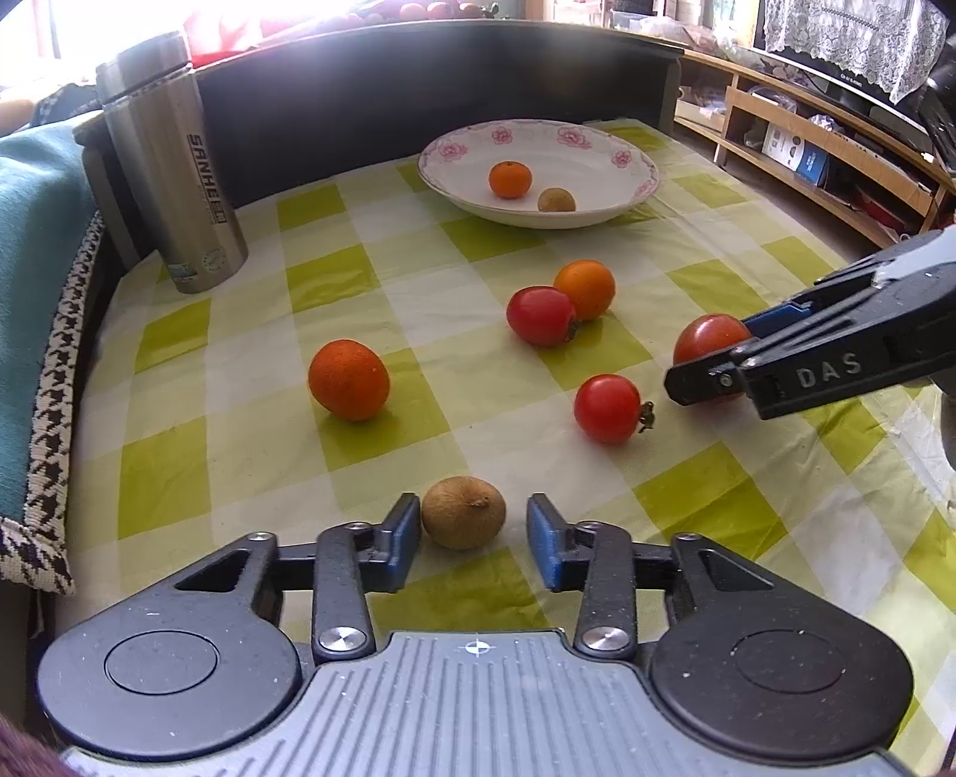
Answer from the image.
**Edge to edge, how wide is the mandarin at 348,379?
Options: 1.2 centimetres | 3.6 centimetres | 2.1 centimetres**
3.6 centimetres

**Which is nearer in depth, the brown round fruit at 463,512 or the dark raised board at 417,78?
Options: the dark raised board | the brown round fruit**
the brown round fruit

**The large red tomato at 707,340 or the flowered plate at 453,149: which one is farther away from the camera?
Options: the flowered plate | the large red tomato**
the flowered plate

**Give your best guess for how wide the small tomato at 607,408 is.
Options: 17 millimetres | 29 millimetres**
29 millimetres

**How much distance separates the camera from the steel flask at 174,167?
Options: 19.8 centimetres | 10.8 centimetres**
19.8 centimetres

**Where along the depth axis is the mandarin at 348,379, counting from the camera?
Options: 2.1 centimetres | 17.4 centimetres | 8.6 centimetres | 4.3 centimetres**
17.4 centimetres

